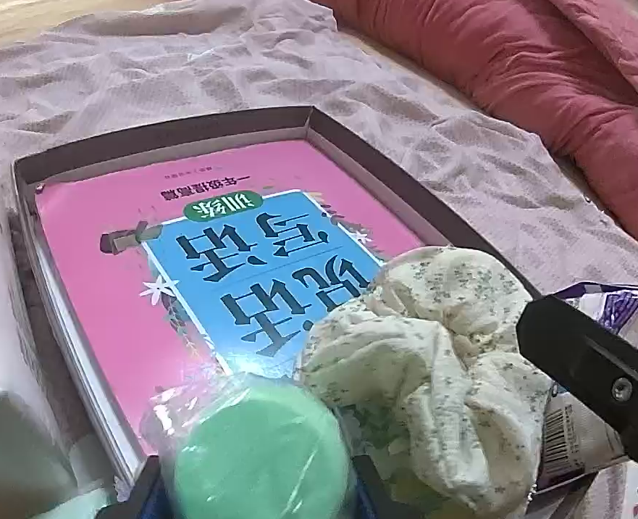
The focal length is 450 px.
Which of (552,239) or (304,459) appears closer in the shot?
(304,459)

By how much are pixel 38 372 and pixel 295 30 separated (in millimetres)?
609

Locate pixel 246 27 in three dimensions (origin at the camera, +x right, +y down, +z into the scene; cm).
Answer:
(-9.2, -34.1, 57.9)

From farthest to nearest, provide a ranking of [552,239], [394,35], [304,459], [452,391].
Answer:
[394,35] → [552,239] → [452,391] → [304,459]

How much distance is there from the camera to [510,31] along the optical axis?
532 mm

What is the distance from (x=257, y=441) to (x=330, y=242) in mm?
177

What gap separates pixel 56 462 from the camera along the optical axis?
0.341 feet

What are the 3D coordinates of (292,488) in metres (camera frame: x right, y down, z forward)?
(-0.005, 0.049, 0.087)

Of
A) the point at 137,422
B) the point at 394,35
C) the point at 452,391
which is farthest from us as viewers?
the point at 394,35

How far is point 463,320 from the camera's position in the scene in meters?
0.153

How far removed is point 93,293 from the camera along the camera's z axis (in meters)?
0.191

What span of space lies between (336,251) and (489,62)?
49.6 centimetres

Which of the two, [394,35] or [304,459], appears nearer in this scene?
[304,459]

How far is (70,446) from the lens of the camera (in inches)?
5.26

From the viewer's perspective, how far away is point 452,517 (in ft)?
0.375

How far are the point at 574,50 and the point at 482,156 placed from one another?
11.41 inches

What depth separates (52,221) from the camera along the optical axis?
21.6cm

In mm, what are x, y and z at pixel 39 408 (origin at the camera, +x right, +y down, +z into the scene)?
(-74, 37, 96)

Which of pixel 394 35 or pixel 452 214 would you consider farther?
pixel 394 35

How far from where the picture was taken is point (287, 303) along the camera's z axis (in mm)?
215

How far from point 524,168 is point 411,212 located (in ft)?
0.643

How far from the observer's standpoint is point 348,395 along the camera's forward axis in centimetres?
12.9
